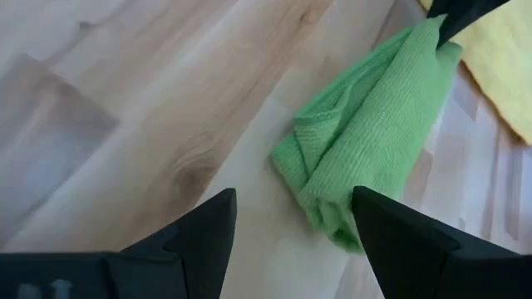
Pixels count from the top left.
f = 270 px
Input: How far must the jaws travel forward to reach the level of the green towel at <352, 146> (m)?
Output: 0.025 m
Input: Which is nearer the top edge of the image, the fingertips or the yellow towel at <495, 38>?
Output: The yellow towel at <495, 38>
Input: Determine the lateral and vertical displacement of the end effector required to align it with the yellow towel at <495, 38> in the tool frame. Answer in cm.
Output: Right by 25.0 cm, up by 7.3 cm
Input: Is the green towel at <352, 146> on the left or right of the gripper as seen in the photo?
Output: Right
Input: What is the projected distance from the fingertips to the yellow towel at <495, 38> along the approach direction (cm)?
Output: 23.6 cm
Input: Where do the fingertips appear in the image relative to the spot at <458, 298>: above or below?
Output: Above
